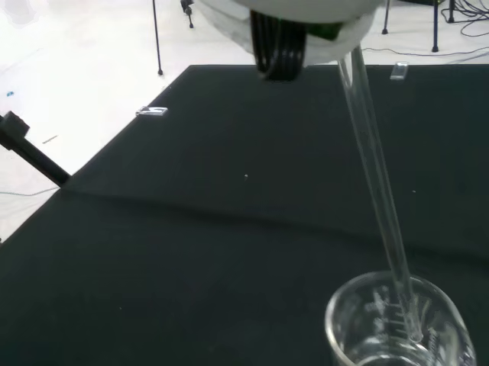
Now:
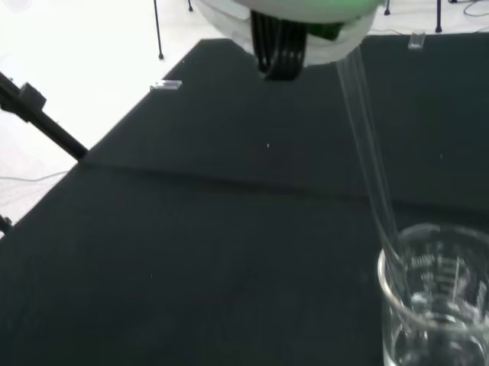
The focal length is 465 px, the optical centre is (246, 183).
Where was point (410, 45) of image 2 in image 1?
[393, 76]
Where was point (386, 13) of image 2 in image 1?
[384, 32]
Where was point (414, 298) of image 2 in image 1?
[368, 341]
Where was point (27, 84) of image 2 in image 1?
[10, 112]
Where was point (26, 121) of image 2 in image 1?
[8, 149]
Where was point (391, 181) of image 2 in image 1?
[362, 214]
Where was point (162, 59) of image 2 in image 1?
[161, 75]
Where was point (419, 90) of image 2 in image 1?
[396, 121]
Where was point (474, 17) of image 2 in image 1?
[470, 38]
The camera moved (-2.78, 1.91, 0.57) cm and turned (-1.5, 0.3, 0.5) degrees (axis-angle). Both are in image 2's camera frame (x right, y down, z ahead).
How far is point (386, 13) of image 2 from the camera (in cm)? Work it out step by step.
In image 1: (384, 32)
Lens distortion: small
Corrected for the turn = (384, 32) rotated by (1.5, -0.3, -0.5) degrees = (381, 17)
Parallax in x = 381 - 386 = -5 px, too small to triangulate
Depth ~ 248.6 cm
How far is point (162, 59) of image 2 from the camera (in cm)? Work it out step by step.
In image 1: (161, 75)
Lens distortion: small
Corrected for the turn = (161, 75) rotated by (1.5, -0.3, -0.5) degrees = (157, 63)
Parallax in x = 157 - 162 = -5 px, too small to triangulate
Depth ~ 260.1 cm
